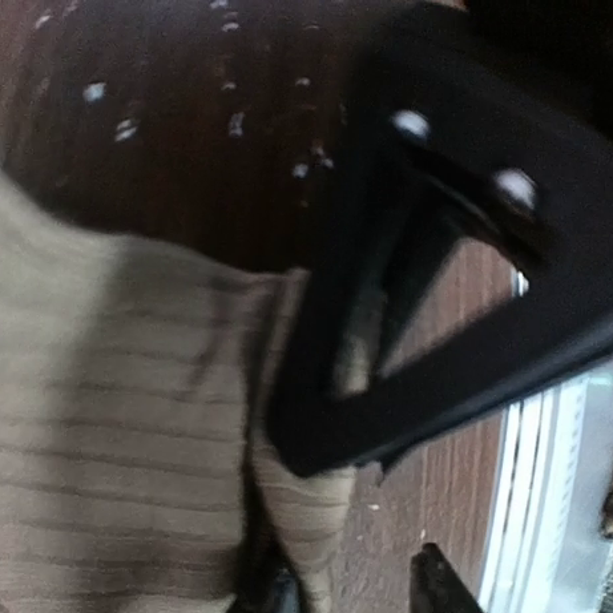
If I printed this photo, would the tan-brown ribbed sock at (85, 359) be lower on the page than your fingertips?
No
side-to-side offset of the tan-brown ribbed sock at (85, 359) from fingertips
Left: 44 millimetres
